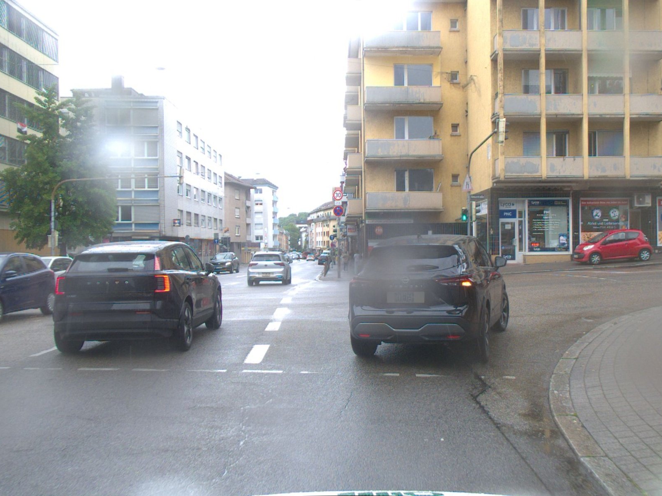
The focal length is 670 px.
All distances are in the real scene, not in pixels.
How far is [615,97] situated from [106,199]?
3161 cm

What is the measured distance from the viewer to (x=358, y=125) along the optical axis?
44573 millimetres

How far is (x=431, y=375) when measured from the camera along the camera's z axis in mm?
7856

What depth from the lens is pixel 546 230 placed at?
3371cm

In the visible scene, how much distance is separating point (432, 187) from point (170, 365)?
3558cm

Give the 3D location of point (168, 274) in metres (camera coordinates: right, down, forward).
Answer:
(-2.17, 0.34, 9.01)

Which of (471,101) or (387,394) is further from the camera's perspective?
(471,101)

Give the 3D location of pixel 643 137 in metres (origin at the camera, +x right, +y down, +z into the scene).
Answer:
(15.82, -5.35, 33.22)

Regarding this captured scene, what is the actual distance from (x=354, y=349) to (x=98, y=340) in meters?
3.34

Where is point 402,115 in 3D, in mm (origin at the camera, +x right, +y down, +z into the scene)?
(4249, -7458, 39370)

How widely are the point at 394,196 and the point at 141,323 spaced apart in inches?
1194

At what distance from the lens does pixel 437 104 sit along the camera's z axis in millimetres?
38103

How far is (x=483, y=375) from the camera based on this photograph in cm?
797

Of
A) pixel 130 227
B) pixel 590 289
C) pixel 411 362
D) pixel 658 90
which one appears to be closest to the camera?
pixel 411 362

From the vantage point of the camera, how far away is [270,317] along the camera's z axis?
46.3 feet

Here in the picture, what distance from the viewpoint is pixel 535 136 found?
3320cm

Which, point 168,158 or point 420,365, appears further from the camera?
point 168,158

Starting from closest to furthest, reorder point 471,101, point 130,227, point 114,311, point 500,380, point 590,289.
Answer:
point 500,380
point 114,311
point 590,289
point 471,101
point 130,227

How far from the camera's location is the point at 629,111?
3202 cm

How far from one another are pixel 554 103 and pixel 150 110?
134ft

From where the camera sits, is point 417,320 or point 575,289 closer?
point 417,320

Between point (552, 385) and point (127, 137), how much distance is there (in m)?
59.3

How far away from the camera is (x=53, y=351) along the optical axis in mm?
8545
